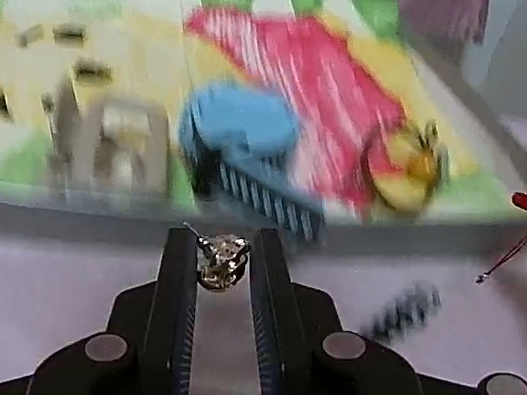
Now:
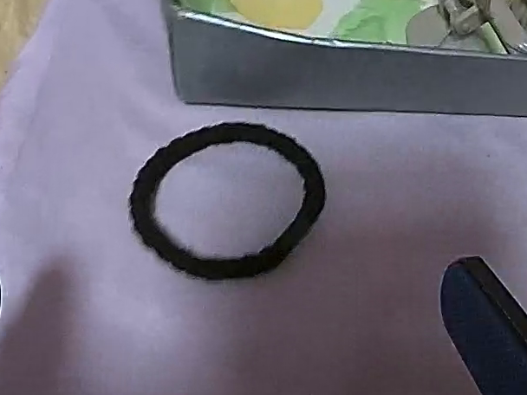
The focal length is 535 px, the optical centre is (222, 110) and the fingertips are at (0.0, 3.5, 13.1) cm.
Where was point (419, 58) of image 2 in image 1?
[0, 206]
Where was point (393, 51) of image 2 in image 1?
out of view
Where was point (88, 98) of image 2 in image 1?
out of view
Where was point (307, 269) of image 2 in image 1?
out of view
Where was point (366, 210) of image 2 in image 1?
out of view
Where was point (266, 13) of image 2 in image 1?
out of view
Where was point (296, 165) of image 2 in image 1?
out of view
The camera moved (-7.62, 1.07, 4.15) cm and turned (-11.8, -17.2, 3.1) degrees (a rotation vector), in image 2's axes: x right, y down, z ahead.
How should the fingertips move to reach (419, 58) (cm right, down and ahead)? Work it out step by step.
Match in image 1: (0, 206)
Lens distortion: too large to triangulate
Depth ≈ 15.1 cm
Right of the camera ≈ 5.9 cm
Down from the camera ≈ -1.5 cm
From the fingertips = (right, down, depth) - fingertips = (5.9, -1.5, 15.1) - (0.0, 3.5, 13.1) = (5.9, -5.0, 2.0) cm
Between the fingers? no
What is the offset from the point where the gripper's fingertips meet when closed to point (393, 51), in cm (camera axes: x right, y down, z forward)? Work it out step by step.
Match in image 1: out of view, so can't triangulate
Depth ≈ 15.0 cm
Right of the camera ≈ 5.0 cm
Down from the camera ≈ -1.7 cm
From the fingertips = (right, down, depth) - fingertips = (5.0, -1.7, 15.0) - (0.0, 3.5, 13.1) = (5.0, -5.2, 1.9) cm
Between the fingers? no
